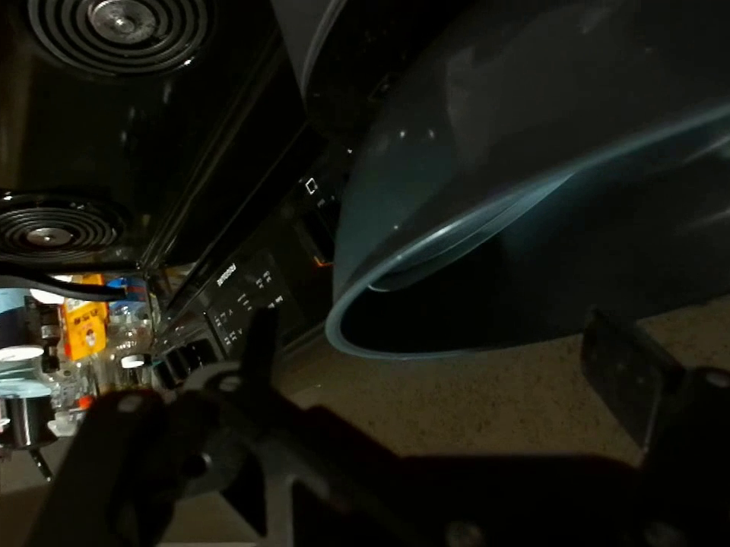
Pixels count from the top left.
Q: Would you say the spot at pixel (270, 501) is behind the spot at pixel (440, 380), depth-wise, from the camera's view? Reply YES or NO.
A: NO
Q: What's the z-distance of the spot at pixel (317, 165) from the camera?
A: approx. 52.4 cm
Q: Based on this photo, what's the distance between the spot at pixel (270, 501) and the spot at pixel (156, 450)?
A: approx. 2.3 cm
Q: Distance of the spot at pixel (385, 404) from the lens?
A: approx. 69.6 cm
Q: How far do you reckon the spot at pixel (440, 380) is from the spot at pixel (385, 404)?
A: approx. 10.5 cm
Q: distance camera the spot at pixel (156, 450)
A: approx. 9.9 cm
